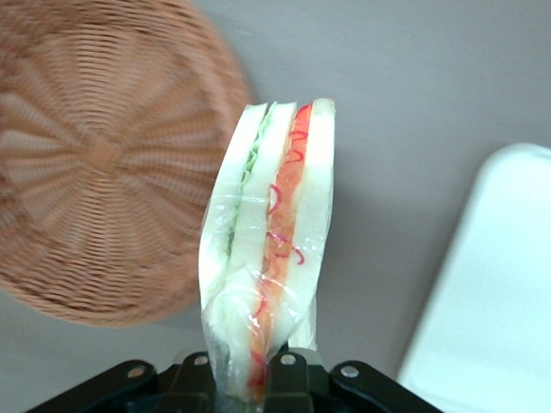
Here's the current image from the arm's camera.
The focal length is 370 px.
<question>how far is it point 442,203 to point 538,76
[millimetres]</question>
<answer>~121mm</answer>
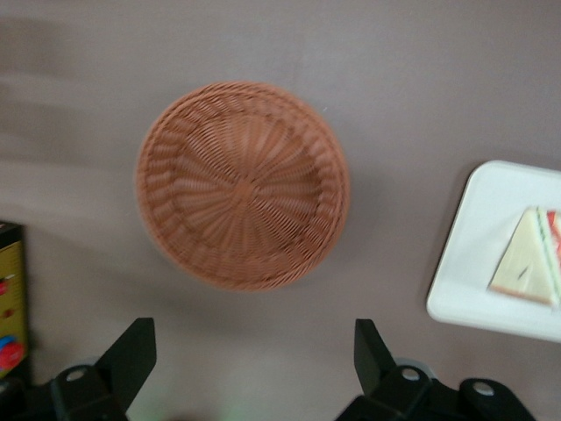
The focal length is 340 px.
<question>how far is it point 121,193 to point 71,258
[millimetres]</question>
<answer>~152mm</answer>
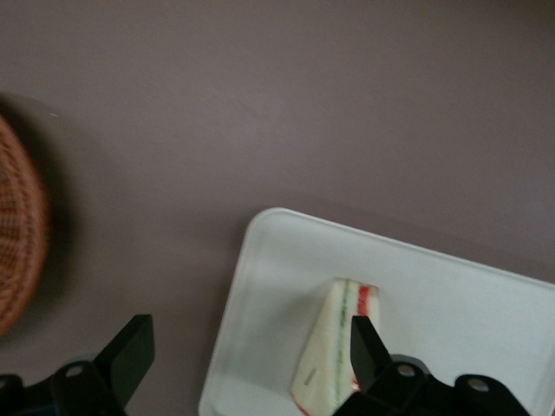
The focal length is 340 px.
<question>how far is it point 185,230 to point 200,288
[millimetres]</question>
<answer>~65mm</answer>
